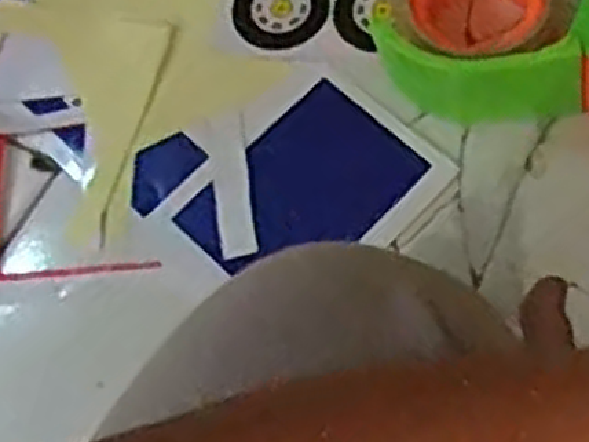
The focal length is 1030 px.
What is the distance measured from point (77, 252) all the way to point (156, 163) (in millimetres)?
66

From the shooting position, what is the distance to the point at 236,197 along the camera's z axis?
2.011ft

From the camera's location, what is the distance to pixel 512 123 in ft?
1.899

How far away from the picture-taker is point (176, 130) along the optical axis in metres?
0.633

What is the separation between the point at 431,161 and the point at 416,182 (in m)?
0.015

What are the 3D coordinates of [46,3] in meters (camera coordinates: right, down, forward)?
(-0.145, -0.132, 0.678)

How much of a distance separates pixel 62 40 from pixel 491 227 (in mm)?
290

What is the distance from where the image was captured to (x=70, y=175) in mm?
640

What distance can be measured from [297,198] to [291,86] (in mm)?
71

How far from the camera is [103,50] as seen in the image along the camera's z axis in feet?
2.202

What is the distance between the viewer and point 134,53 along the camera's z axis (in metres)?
0.662

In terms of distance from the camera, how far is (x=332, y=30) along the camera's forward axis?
634 millimetres

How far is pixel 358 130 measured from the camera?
60.5 cm

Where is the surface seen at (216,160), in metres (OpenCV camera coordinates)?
(-0.042, -0.035, 0.621)

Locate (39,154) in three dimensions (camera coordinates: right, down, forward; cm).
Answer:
(-14.2, -3.8, 64.6)

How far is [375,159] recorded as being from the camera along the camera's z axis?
0.594 meters

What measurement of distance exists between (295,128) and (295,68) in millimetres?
38
